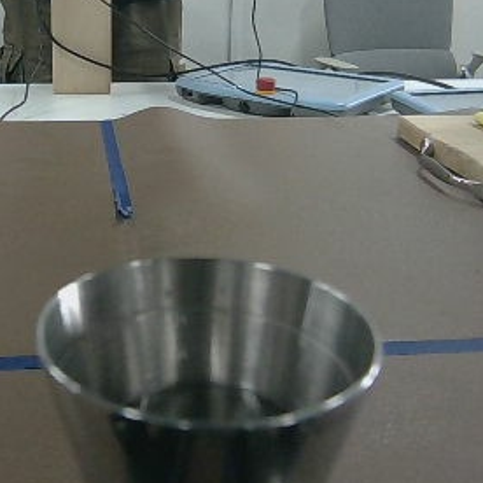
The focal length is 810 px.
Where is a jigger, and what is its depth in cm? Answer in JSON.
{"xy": [207, 396], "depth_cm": 19.9}
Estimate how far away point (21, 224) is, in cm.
47.2
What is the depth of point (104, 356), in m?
0.20
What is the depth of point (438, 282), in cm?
40.3
